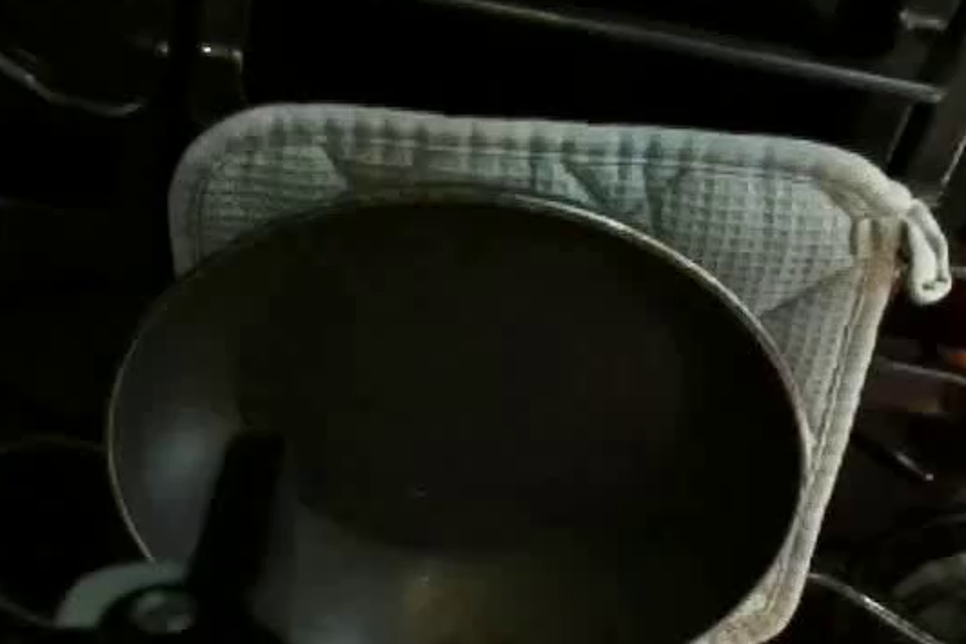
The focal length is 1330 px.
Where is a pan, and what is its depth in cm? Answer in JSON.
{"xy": [494, 390], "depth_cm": 38.7}
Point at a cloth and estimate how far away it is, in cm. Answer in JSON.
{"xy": [768, 205], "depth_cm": 35.4}
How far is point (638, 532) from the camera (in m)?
0.402
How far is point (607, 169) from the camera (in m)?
0.357
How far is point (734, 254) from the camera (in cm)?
36.1
